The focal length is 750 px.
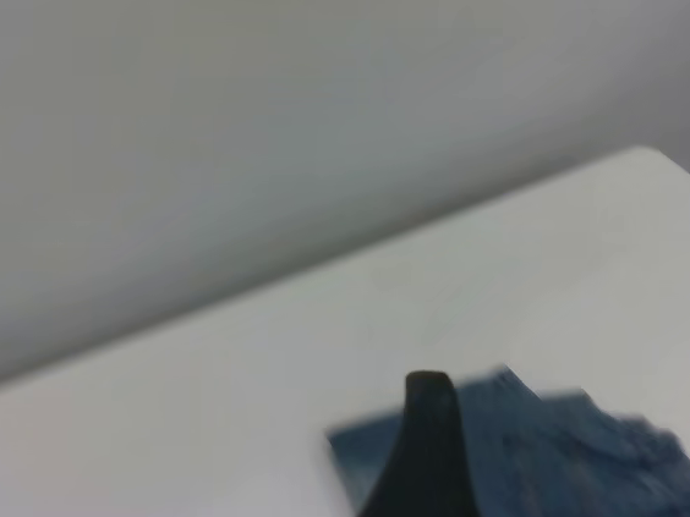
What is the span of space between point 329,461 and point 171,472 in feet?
0.431

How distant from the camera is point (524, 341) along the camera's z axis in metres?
0.737

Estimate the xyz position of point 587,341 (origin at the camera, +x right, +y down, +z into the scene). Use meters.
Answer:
(0.239, 0.082, 0.737)

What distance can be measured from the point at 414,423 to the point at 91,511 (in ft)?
1.866

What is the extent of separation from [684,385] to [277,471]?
1.261 ft

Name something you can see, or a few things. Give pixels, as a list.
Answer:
- pants (567,472)

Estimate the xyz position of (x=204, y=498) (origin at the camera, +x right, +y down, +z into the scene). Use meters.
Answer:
(-0.113, 0.195, 0.613)

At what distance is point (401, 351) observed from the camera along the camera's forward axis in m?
0.724

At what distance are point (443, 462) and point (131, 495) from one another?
22.61 inches

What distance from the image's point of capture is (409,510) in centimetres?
8.5

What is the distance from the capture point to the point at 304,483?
624mm

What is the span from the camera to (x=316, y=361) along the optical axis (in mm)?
713

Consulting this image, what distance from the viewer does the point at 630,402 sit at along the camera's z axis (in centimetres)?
68.7

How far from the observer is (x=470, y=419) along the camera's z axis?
66.1cm

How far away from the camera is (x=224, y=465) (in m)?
0.634
